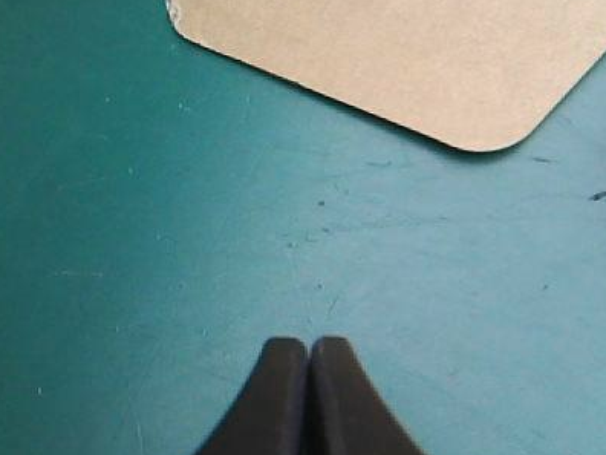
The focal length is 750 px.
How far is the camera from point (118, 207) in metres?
0.225

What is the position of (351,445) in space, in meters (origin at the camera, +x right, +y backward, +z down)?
(0.005, -0.088, 0.025)

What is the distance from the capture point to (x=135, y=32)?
9.50 inches

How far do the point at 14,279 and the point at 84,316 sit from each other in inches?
0.95

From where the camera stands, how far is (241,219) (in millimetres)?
223

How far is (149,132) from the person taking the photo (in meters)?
0.232

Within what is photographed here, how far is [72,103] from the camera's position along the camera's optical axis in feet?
0.772

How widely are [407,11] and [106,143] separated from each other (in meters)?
0.103

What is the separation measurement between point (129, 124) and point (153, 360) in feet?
0.239

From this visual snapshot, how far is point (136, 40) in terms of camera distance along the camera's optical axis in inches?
9.48

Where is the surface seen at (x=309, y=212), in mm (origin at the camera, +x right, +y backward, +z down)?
(2, -223, -5)

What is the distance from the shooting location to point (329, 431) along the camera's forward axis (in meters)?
0.091

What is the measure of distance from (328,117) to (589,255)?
0.281 ft

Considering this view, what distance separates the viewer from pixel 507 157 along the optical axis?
0.225 metres

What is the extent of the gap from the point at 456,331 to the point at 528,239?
0.112 feet

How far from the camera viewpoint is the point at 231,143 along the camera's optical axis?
0.230m

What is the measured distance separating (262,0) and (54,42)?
6.8 cm

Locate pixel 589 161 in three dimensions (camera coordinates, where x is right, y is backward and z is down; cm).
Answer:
(8.4, -22.3, -1.9)
